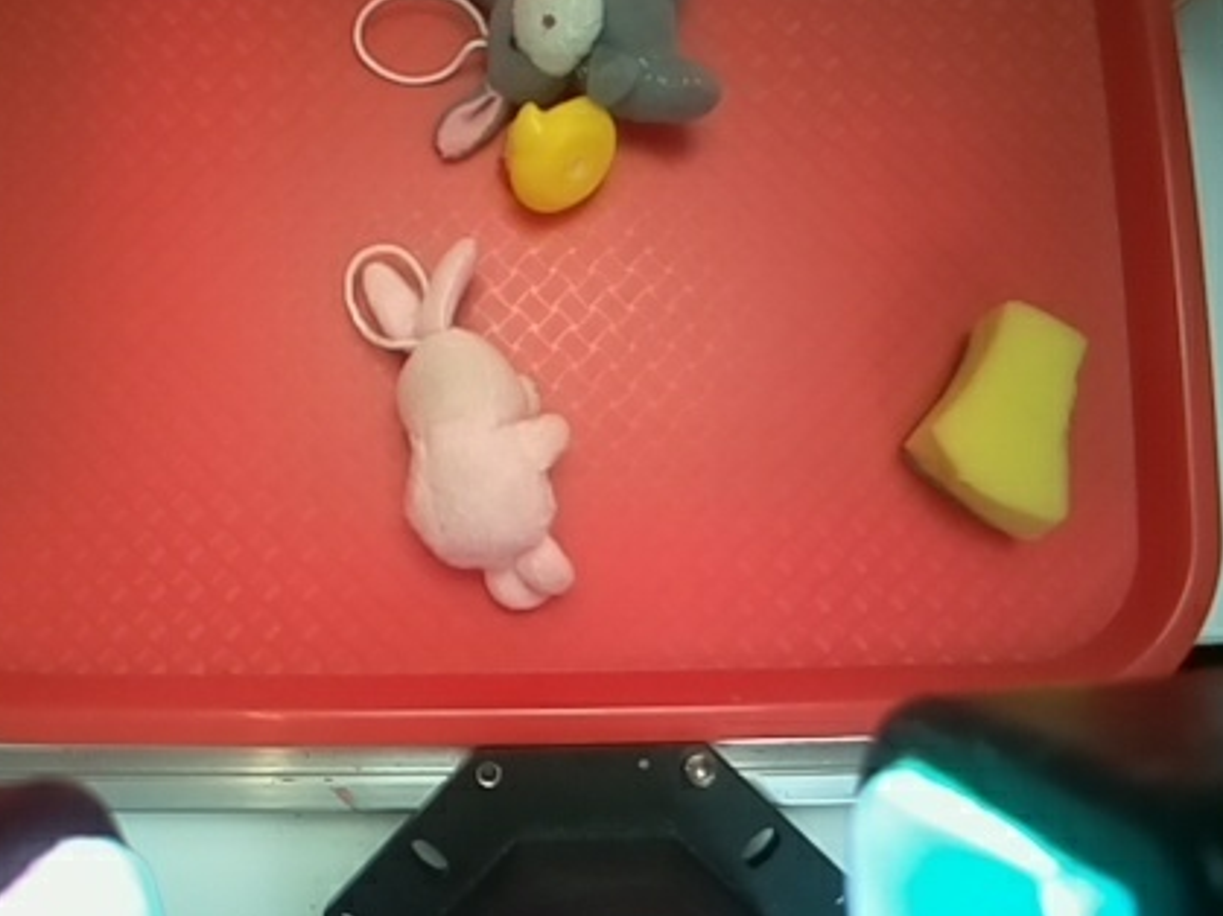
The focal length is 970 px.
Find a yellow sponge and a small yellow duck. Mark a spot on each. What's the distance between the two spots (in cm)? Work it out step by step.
Yellow sponge: pixel (1005, 418), depth ≈ 26.7 cm
Small yellow duck: pixel (556, 156), depth ≈ 26.4 cm
Gap across the image ≈ 14.6 cm
Depth gap = 26.7 - 26.4 = 0.3 cm
Distance = √(gap across the image² + depth gap²) = √(14.6² + 0.3²) = 14.6 cm
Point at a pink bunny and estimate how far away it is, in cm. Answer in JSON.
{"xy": [468, 436], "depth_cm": 25.3}
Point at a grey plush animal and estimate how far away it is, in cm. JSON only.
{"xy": [593, 24], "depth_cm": 25.4}
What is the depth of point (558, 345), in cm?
28.4
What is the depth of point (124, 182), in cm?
28.5
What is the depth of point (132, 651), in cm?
28.0
